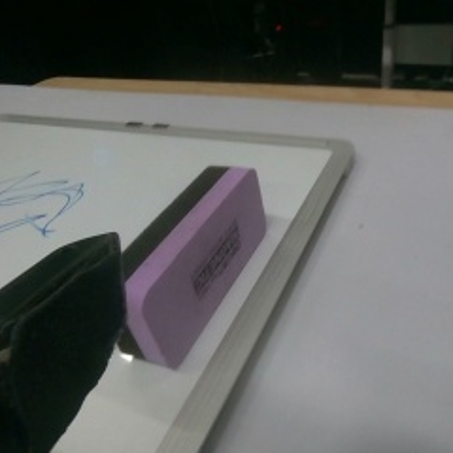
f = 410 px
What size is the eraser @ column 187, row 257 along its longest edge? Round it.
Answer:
4 inches.
